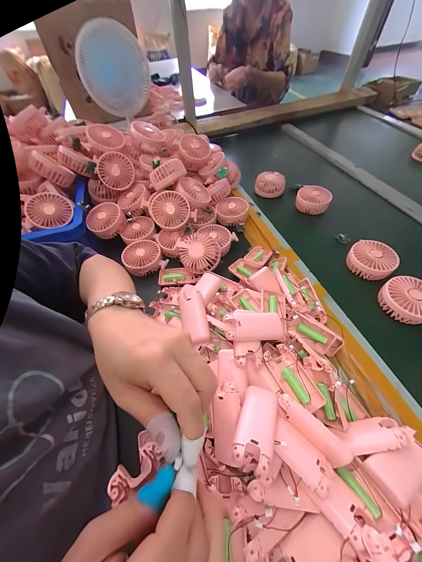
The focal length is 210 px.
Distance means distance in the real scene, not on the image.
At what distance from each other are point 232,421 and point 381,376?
26.5cm

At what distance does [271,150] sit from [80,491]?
1.082 meters

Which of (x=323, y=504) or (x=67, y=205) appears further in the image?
(x=67, y=205)

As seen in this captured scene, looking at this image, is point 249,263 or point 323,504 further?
point 249,263

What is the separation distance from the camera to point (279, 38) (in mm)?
933

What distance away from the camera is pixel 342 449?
252mm

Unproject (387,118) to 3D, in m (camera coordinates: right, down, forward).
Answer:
(0.745, -0.685, 0.892)

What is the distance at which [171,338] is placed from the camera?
0.171 metres

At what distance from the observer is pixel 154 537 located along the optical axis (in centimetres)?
11.7

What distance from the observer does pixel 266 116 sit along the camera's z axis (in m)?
0.910

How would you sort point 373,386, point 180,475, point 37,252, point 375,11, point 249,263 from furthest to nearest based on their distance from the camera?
1. point 375,11
2. point 249,263
3. point 373,386
4. point 37,252
5. point 180,475

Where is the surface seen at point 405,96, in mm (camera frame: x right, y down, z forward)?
(905, -859, 988)

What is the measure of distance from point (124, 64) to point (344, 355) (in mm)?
1018

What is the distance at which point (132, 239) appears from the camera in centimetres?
51.7

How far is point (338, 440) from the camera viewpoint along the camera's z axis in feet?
0.841

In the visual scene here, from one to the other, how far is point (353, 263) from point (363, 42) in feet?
3.469

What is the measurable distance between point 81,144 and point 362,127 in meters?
1.118

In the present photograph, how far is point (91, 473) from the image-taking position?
26.1cm

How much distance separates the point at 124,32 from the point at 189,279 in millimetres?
777

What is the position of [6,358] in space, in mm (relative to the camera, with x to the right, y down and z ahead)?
(-191, 72, 199)

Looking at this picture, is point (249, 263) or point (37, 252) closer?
point (37, 252)

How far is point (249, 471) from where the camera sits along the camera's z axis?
0.851 feet

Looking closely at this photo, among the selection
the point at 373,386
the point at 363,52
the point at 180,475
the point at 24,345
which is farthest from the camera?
the point at 363,52
